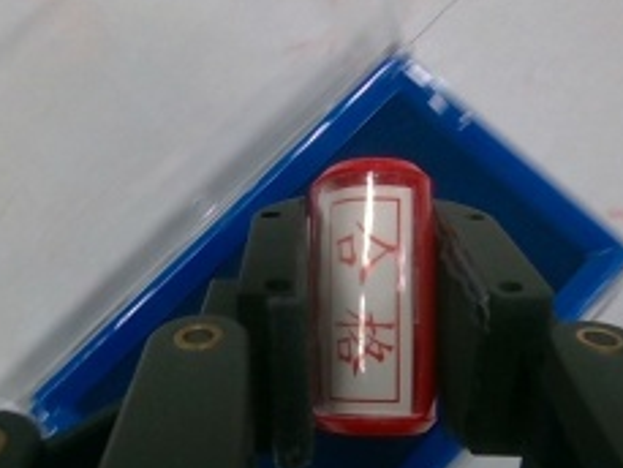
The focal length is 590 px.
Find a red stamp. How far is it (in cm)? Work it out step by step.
Position in the image: (371, 295)
Edges: (369, 159), (369, 433)
Apparent size = 433 - 159 = 274 px
True size ≈ 4.8 cm
Depth = focal length * true size / apparent size = 590 * 4.8 / 274 = 10.3 cm
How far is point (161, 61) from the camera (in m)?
0.18
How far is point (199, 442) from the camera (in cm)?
6.2
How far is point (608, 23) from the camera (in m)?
0.18
